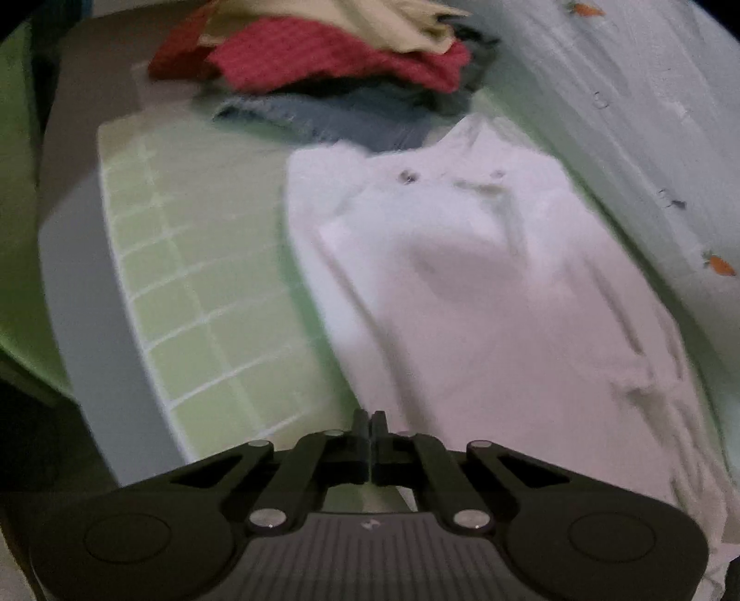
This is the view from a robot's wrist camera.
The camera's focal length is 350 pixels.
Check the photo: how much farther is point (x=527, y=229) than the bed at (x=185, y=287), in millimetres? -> 128 mm
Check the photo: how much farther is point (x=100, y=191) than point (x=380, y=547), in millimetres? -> 136 mm
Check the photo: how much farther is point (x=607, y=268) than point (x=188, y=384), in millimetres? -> 203 mm
